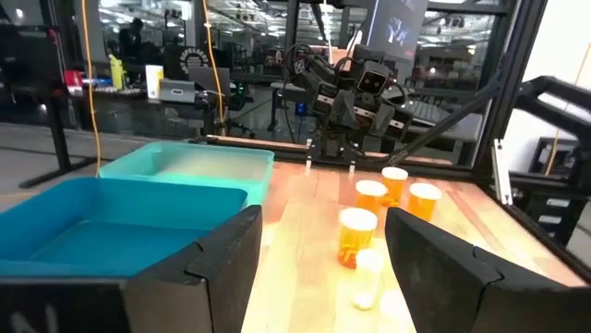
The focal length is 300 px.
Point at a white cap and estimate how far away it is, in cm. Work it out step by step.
Pixel: (357, 218)
Opposite edges: (340, 219), (377, 219)
Size in pixels = 377 − 340 = 37 px
Actual size ≈ 4.6 cm
Depth = focal length × actual size / size in pixels = 300 × 4.6 / 37 = 37.3 cm
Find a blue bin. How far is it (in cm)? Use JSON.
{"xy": [99, 227], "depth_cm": 42.4}
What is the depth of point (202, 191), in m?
0.425
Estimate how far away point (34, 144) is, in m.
2.464
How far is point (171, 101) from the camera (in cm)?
177.3
